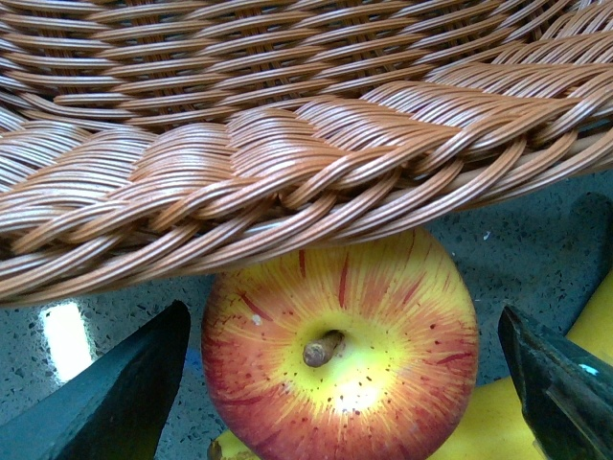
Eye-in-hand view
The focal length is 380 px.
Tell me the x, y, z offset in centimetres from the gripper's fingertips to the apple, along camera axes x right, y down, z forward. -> 0.0, 0.8, -0.5
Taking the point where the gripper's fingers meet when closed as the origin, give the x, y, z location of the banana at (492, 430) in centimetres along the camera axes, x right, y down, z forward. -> 5.4, 4.5, 2.7
